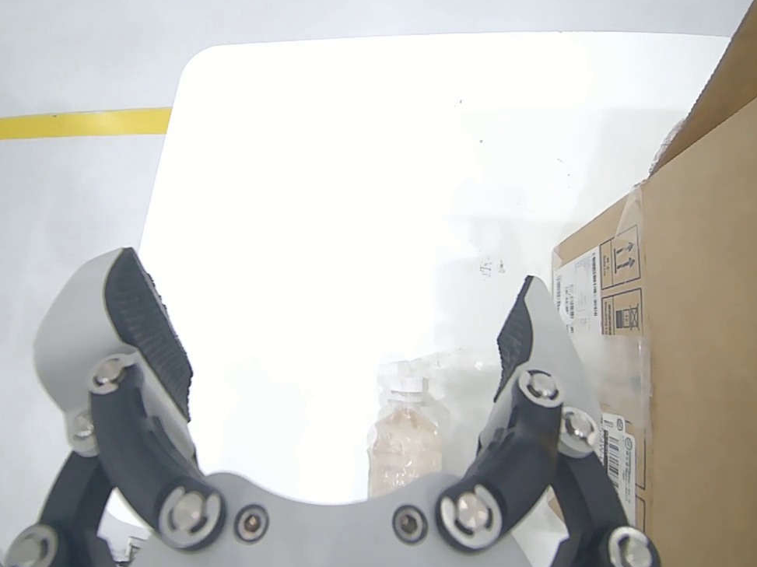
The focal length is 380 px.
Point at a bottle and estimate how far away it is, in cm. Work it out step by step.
Position in the image: (405, 450)
Edges: (372, 437), (440, 437)
Apparent size = 440 - 372 = 68 px
Real size ~ 6.0 cm
Depth = focal length * real size / apparent size = 380 * 6.0 / 68 = 33.5 cm
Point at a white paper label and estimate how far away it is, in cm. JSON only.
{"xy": [616, 450], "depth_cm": 21.6}
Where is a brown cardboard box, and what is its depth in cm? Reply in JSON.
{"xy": [741, 233], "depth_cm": 13.6}
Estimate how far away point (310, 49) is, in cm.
48.7
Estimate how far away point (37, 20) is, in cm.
152.7
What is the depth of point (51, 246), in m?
1.240
